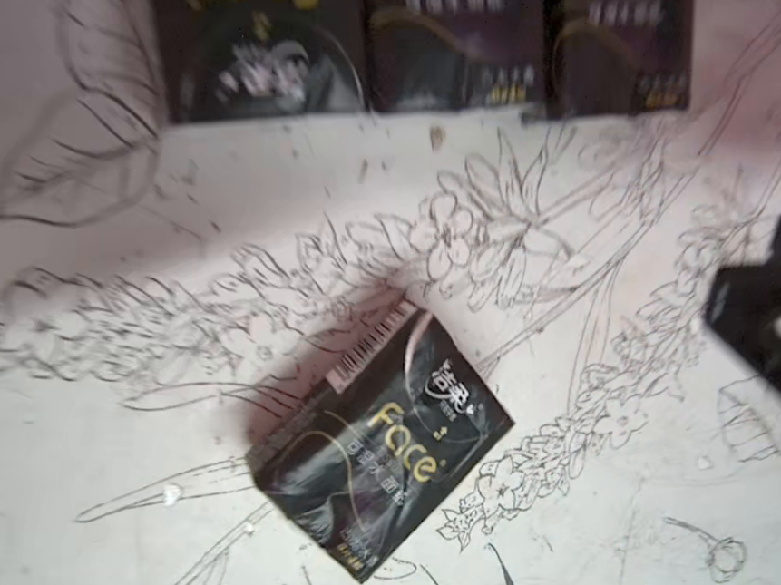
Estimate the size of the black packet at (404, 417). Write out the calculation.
Actual size ≈ 6.1 cm
Endpoints: (298, 525), (463, 358)
Apparent size = √((463 - 298)² + (525 - 358)²) = 235 px
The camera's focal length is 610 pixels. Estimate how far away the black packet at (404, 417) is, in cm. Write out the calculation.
Depth = focal length · actual size / apparent size = 610 · 6.1 / 235 = 15.8 cm
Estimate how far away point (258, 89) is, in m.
0.134
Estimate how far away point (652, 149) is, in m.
0.199
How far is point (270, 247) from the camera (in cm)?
16.5
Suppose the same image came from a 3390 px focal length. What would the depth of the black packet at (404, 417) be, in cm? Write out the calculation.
Depth = focal length · actual size / apparent size = 3390 · 6.1 / 235 = 88.0 cm
